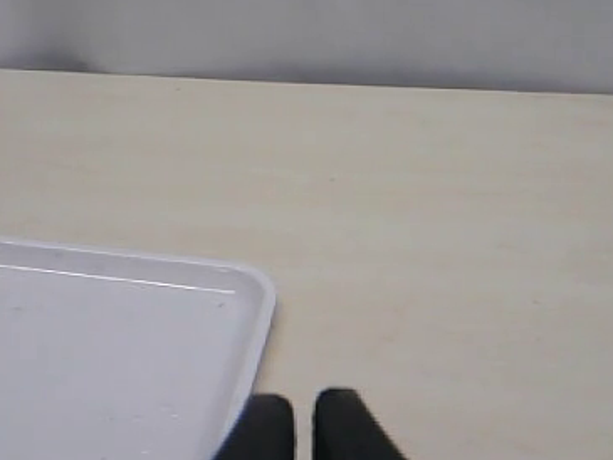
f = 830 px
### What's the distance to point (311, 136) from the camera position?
About 62.3 cm

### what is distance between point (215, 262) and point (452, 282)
About 13.5 cm

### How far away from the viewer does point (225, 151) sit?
About 59.8 cm

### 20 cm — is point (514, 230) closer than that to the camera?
No

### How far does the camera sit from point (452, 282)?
About 47.2 cm

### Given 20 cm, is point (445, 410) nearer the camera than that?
No

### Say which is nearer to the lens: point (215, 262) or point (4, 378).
Point (4, 378)

